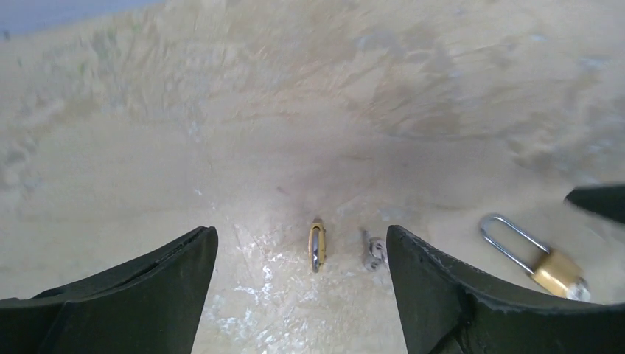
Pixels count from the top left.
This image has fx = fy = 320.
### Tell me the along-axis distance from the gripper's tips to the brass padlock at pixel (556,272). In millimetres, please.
~31 mm

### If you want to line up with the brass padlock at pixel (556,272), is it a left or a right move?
right

